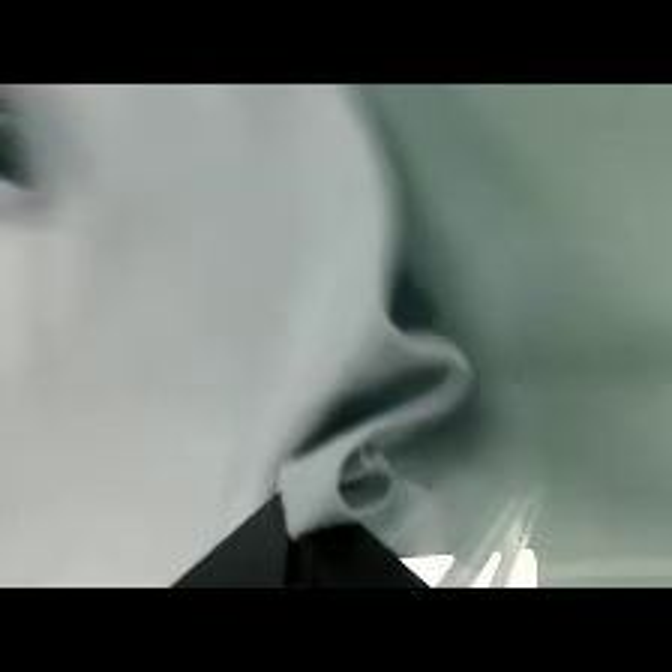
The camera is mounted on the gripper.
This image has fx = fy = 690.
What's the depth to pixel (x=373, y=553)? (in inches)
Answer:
5.8 inches.
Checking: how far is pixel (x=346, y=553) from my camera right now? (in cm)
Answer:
14.6 centimeters.
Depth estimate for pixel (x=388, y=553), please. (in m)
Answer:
0.147 meters.
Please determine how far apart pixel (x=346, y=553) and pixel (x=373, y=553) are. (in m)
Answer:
0.006 meters.
